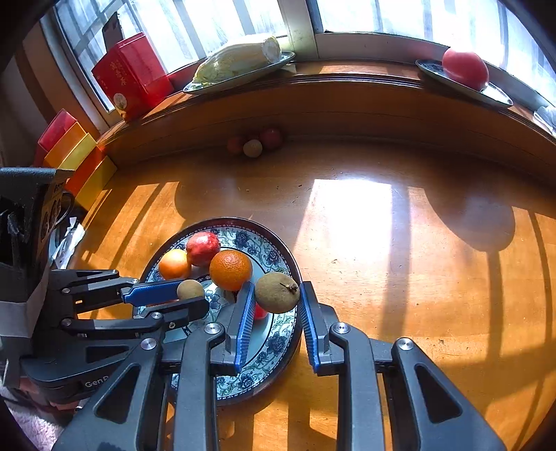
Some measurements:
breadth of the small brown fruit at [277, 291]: 1 inch
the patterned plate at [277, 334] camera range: 6 inches
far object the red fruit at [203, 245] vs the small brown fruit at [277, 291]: the red fruit
